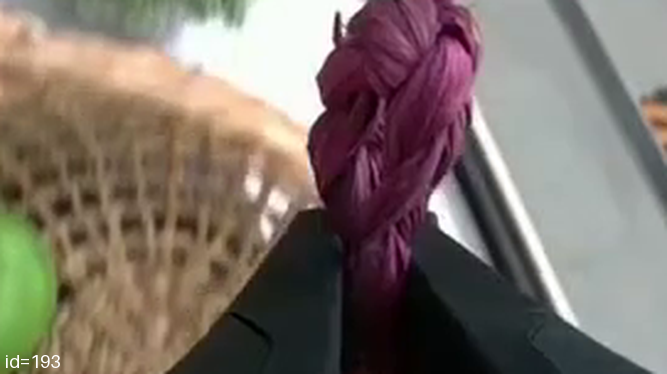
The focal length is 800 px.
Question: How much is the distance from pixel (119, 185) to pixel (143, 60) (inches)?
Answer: 7.8 inches

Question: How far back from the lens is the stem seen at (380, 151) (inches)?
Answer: 3.7 inches

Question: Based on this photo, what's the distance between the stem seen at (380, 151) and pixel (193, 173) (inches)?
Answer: 12.2 inches

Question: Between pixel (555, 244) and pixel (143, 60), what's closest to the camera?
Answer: pixel (143, 60)

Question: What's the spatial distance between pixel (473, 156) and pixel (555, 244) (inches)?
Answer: 47.5 inches

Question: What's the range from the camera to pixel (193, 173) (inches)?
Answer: 15.5 inches

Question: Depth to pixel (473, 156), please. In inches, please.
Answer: 21.4 inches

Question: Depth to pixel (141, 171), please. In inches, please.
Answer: 15.8 inches

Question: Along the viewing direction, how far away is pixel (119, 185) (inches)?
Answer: 16.2 inches

